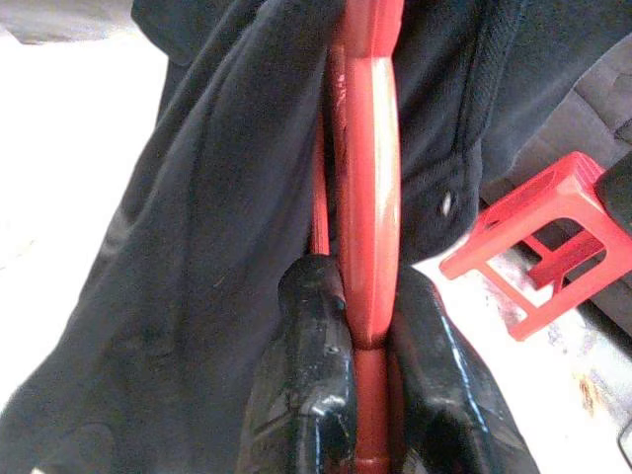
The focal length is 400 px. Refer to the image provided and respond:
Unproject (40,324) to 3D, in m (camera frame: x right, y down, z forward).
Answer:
(-0.492, 0.150, 0.703)

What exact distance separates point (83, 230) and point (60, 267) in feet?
0.298

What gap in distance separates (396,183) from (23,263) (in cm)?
89.1

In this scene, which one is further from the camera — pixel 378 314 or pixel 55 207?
pixel 55 207

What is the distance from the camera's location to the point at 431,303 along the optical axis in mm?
70

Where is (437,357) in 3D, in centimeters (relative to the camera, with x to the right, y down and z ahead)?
(1.8, 1.8, 6.1)

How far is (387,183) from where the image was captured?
6.3cm

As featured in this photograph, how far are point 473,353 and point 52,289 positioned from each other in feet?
2.814

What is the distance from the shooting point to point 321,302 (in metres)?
0.070

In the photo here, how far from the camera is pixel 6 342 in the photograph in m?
0.668

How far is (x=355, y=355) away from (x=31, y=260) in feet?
2.896

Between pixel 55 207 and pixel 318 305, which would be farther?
pixel 55 207

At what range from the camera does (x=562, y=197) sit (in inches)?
36.82

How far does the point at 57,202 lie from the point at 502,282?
111.0 cm

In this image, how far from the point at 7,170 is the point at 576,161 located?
4.234 ft

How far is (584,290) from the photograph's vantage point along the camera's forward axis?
1.013 metres

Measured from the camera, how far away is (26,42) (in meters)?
0.993

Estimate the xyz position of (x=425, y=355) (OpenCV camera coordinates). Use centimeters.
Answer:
(1.6, 1.8, 6.2)

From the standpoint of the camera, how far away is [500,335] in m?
1.158

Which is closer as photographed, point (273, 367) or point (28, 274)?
point (273, 367)

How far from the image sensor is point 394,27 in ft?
0.199
